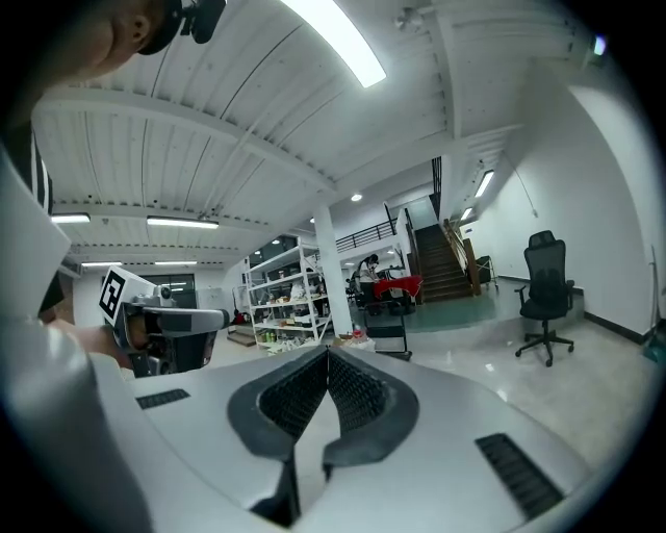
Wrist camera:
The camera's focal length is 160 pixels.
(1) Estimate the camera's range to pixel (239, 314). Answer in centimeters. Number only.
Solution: 575.5
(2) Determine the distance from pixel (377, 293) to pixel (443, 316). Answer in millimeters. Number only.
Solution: 1354
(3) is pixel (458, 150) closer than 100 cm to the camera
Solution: No.
